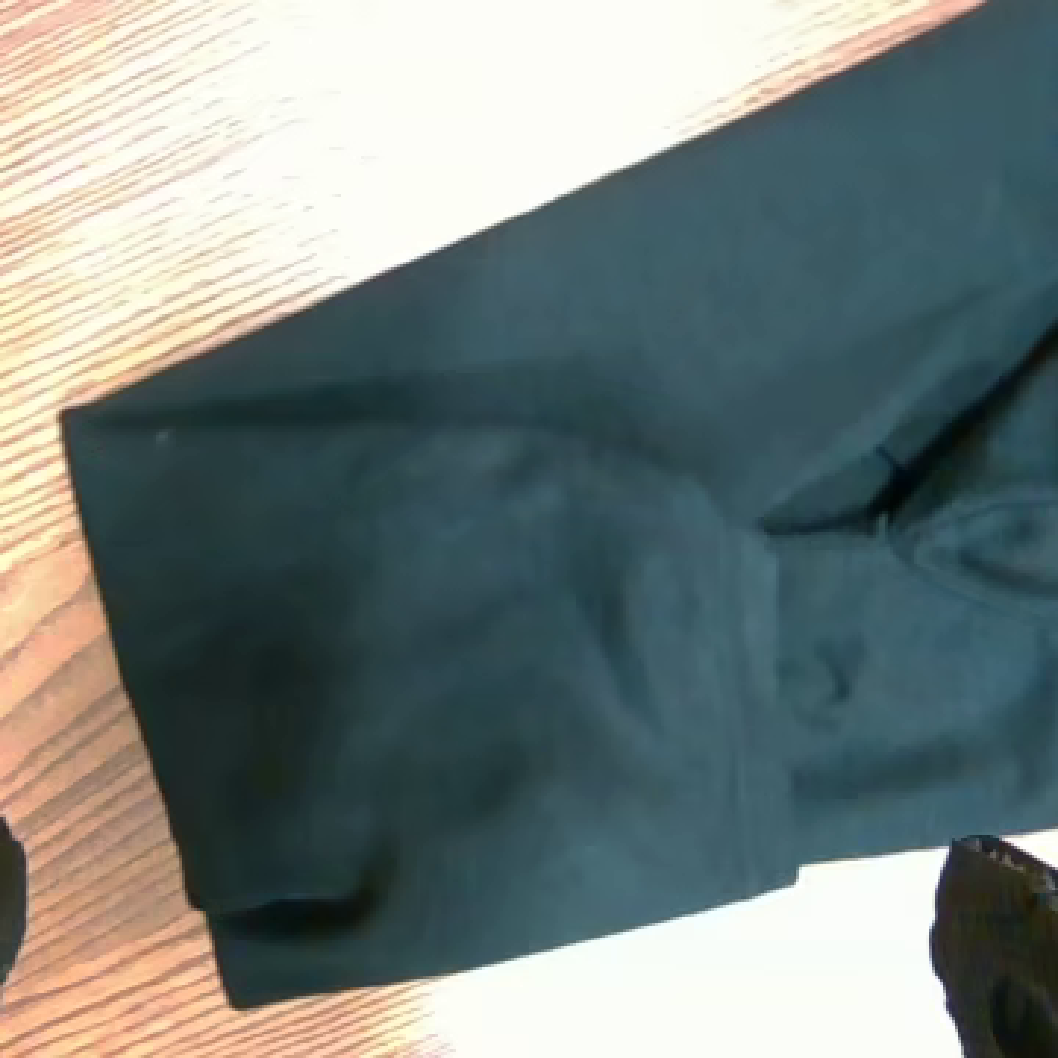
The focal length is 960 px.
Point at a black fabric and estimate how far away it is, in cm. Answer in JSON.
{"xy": [797, 518], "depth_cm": 29.6}
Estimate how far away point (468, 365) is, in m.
0.28
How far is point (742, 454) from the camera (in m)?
0.29
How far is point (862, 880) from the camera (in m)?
0.32
